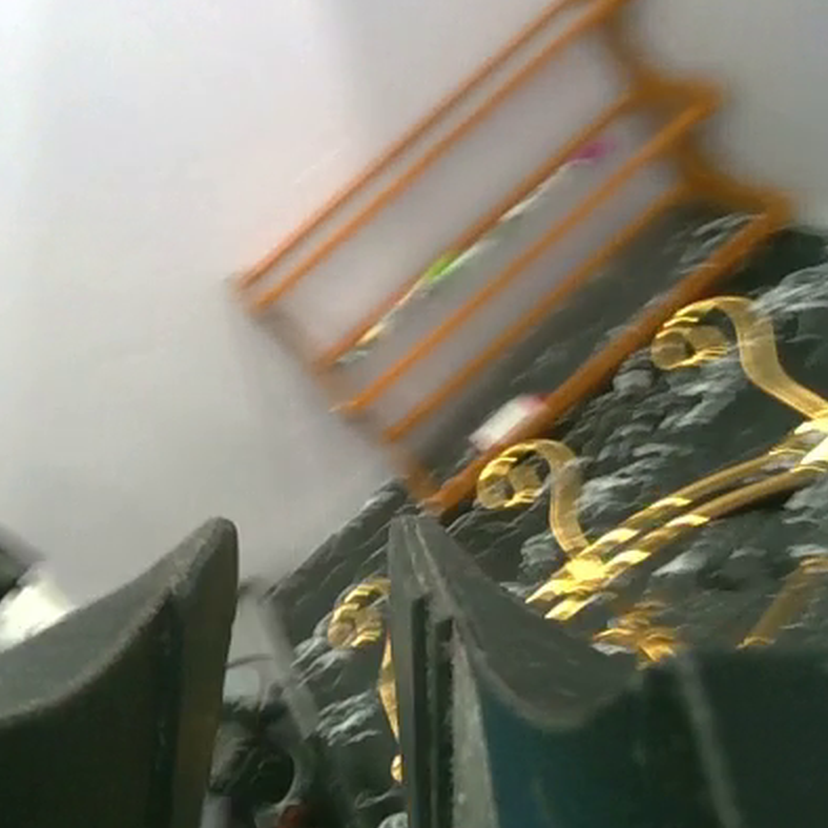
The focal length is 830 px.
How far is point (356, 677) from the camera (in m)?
0.834
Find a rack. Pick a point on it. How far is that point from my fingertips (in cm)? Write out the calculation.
Where the fingertips would meet: at (313, 527), depth ≈ 14.9 cm
Rack: at (673, 106), depth ≈ 87.0 cm
Forward = object depth - fingertip depth = 87.0 - 14.9 = 72.1 cm
Right of the fingertips ≈ 34.2 cm
Down from the fingertips ≈ -36.4 cm
Total distance = √(forward² + right² + down²) = √(72.1² + 34.2² + (-36.4)²) = 87.7 cm
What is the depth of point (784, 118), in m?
0.771
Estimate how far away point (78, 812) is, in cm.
6.3
